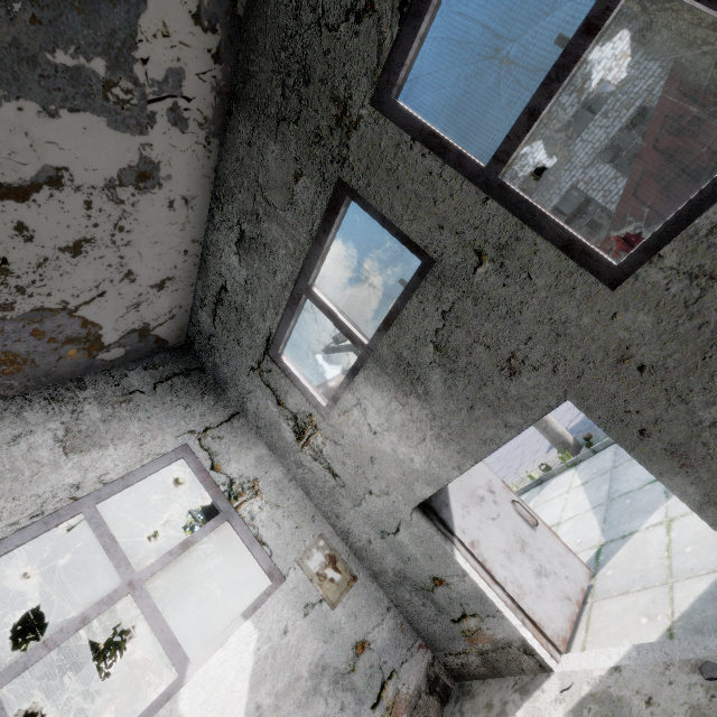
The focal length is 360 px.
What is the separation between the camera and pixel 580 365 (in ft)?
9.05

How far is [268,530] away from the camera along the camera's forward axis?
527 cm

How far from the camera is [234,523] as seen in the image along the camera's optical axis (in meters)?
5.16

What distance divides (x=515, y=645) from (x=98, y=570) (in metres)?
7.64

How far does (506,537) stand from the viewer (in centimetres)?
459

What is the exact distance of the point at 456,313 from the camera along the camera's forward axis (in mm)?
3240

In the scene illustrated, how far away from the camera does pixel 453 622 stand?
15.3 feet

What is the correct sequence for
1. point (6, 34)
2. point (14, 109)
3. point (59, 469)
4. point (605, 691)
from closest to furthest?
point (6, 34), point (14, 109), point (605, 691), point (59, 469)

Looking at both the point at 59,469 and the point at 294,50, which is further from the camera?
the point at 59,469

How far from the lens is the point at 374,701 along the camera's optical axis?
450 centimetres

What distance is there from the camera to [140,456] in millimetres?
5160

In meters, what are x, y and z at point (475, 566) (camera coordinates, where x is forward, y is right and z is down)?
(4.27, 1.39, 2.47)

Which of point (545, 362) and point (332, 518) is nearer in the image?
point (545, 362)

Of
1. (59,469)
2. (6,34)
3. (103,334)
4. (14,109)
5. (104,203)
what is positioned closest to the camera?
(6,34)

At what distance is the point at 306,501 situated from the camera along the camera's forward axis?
580cm

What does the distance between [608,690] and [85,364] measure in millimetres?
7396

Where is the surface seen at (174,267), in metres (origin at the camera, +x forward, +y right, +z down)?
(5.27, -2.71, -1.34)

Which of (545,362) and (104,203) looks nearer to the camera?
(545,362)

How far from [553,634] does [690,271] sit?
4.13m

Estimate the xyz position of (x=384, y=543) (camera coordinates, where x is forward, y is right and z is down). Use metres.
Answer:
(5.00, 0.37, 2.58)

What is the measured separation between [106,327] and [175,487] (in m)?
7.35

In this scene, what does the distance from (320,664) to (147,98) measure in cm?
669

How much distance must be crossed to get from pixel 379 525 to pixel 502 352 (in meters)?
3.14
